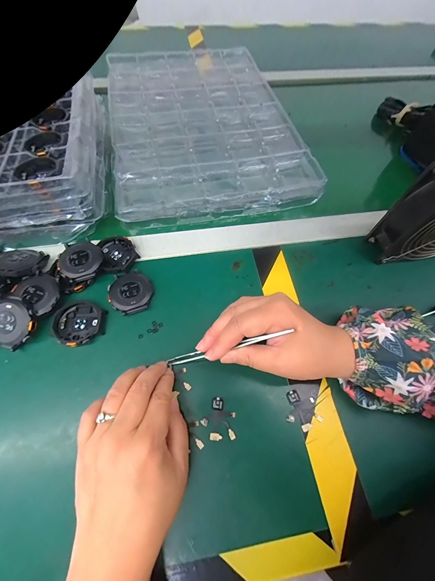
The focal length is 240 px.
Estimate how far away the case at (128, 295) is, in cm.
27.9
